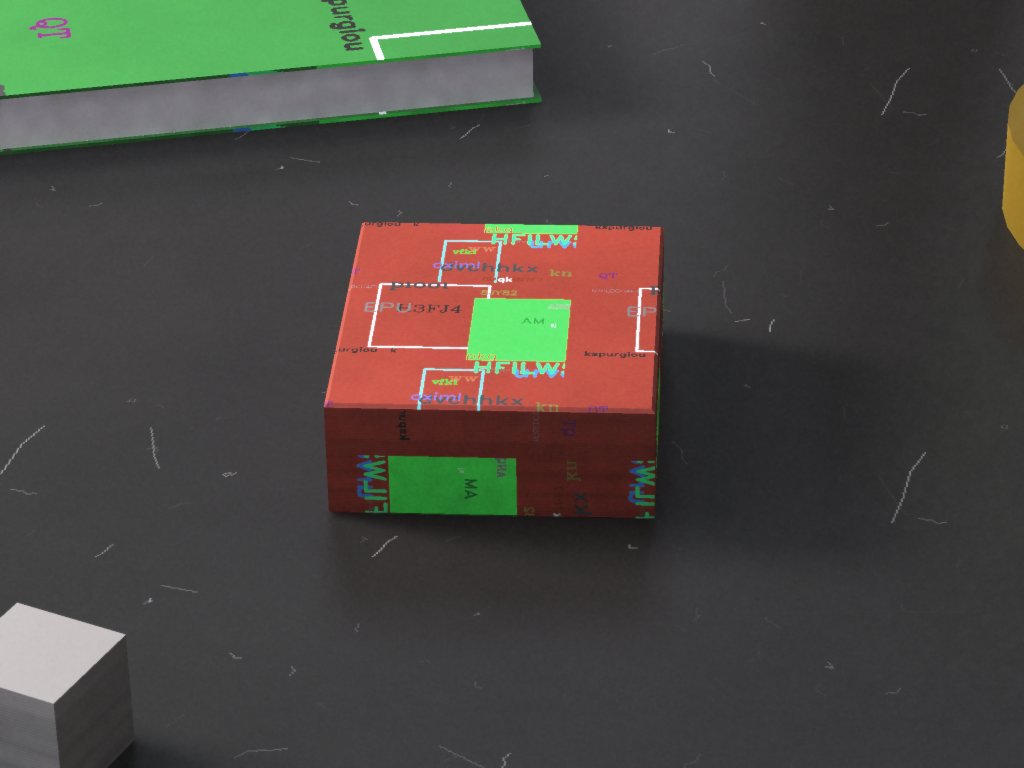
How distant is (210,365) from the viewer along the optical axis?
807 millimetres

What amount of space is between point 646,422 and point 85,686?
14.3cm

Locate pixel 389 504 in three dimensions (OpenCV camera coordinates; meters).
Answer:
(-0.027, 0.026, 0.749)

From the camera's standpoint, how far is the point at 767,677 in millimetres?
696

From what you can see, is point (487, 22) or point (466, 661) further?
point (487, 22)

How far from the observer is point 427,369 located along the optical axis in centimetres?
74.9

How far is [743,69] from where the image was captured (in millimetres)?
942

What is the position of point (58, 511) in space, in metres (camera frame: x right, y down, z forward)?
(-0.100, 0.028, 0.754)

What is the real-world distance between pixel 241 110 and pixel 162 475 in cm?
17.3

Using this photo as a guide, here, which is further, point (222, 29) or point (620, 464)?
point (222, 29)

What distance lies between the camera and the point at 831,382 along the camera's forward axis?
0.80 m

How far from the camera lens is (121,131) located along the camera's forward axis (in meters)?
0.91

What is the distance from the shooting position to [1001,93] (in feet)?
3.04

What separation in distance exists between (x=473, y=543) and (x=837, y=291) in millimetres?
140

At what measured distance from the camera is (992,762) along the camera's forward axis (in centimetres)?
67.1

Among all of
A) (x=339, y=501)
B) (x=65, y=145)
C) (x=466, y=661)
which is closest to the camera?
(x=466, y=661)

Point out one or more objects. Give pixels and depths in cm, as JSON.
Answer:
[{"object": "box", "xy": [498, 372], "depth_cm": 74.7}]

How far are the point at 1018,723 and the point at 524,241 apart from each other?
183mm
